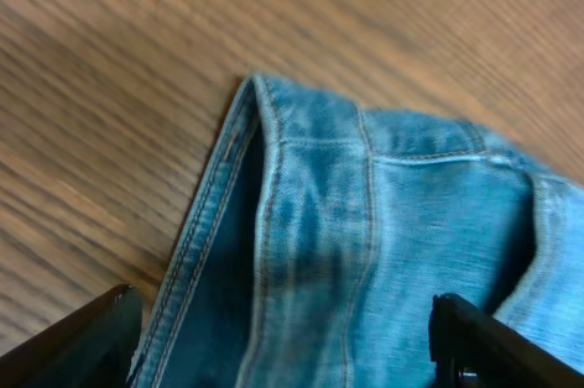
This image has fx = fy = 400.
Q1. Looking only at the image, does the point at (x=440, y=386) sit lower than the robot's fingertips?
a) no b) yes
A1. b

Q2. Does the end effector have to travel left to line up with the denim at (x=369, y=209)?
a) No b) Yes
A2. a

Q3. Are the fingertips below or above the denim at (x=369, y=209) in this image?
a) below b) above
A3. a

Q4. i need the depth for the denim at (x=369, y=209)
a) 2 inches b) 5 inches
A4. b

